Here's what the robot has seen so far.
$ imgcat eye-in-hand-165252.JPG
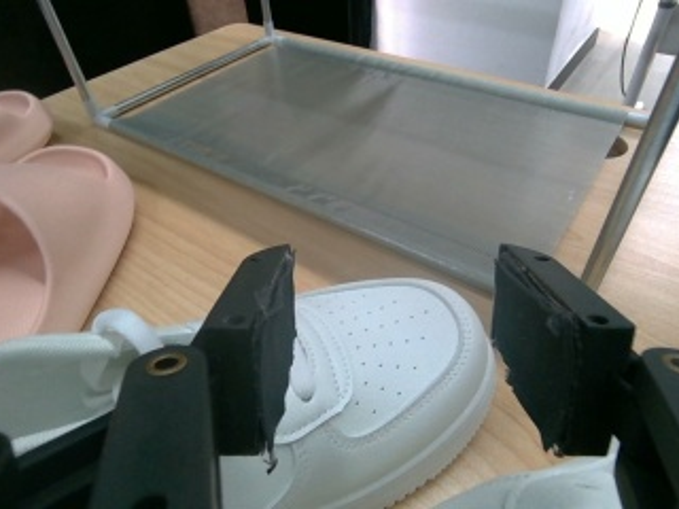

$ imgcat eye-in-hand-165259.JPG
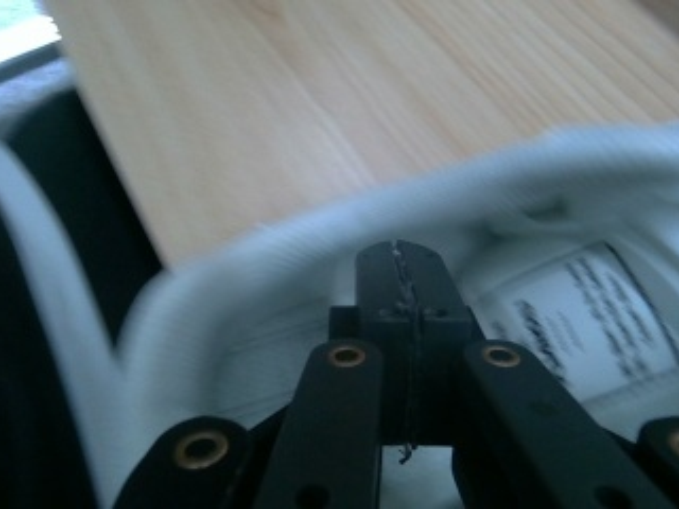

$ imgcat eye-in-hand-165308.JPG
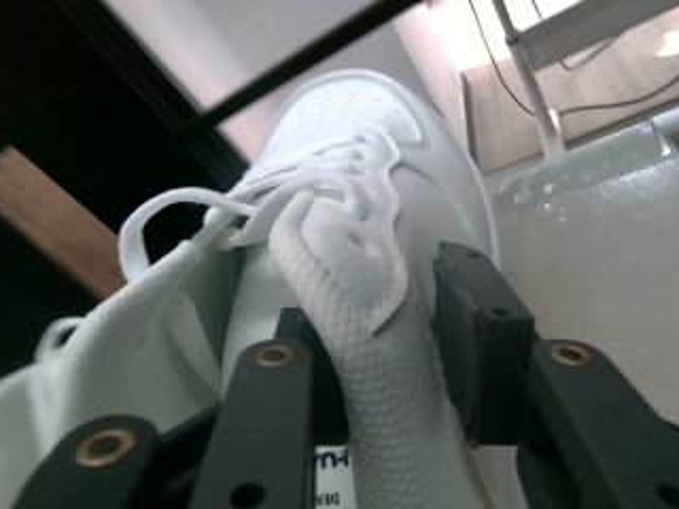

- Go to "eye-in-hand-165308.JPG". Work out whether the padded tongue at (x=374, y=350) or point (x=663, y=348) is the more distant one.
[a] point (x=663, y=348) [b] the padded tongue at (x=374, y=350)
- a
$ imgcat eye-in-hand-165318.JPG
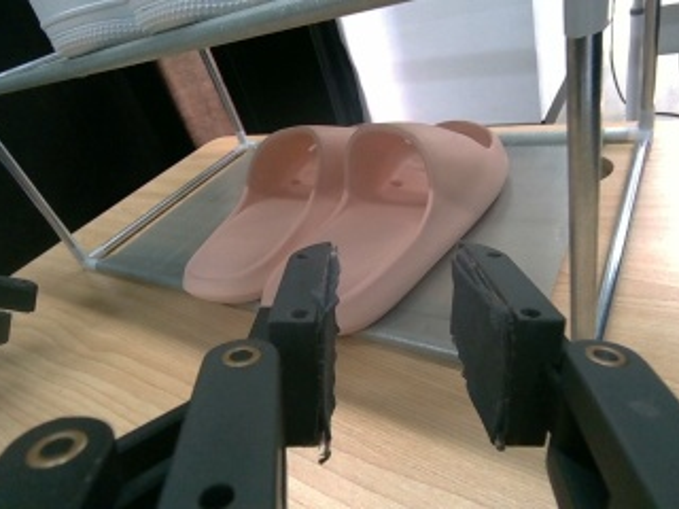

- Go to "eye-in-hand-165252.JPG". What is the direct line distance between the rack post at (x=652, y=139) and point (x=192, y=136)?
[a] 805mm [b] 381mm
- b
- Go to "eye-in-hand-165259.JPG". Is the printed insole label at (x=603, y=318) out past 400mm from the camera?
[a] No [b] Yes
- a
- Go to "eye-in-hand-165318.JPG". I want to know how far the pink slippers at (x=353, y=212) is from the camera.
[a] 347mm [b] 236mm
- a
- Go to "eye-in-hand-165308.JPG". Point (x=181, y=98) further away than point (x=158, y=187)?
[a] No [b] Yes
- b
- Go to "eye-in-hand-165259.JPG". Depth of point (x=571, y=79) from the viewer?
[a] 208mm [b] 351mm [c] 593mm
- a
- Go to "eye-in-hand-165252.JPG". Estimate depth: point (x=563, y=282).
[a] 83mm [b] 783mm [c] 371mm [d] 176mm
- a
